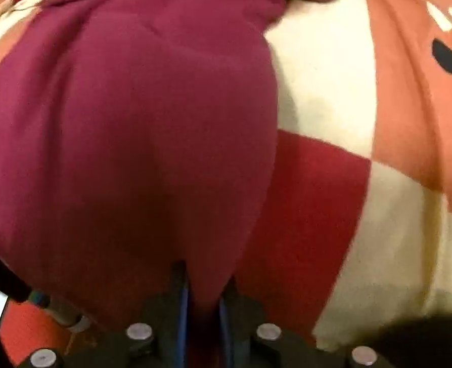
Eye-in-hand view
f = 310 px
Camera distance of the point at (135, 223), in millimetres?
Approx. 148 mm
Compute the depth of the point at (90, 78) in camera coordinates. [millimetres]
Approx. 197 mm
The point at (90, 78) to the point at (368, 35), how far, in millimetres?
Approx. 203 mm
